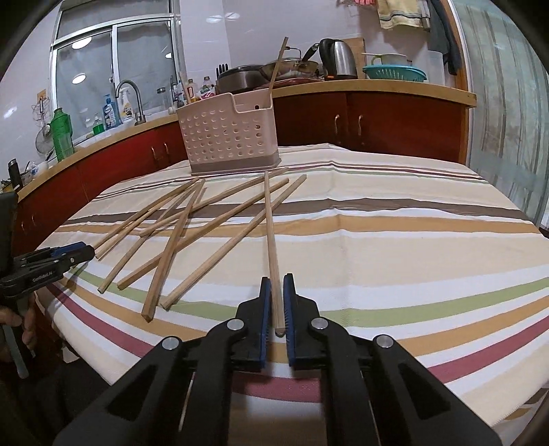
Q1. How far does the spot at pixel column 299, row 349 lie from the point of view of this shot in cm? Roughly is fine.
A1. Looks like 6 centimeters.

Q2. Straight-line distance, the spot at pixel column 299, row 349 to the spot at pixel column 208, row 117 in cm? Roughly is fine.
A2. Looks like 38 centimeters.

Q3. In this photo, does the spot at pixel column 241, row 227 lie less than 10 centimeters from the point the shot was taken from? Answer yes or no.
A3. no

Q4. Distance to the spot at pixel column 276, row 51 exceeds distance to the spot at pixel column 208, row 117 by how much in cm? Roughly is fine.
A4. My estimate is 79 centimeters.

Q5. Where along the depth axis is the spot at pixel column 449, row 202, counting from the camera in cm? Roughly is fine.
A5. It's 19 centimeters away.

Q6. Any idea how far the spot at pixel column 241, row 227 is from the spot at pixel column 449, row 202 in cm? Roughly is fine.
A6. roughly 25 centimeters

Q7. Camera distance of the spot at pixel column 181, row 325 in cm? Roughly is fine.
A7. The spot at pixel column 181, row 325 sits about 12 centimeters away.

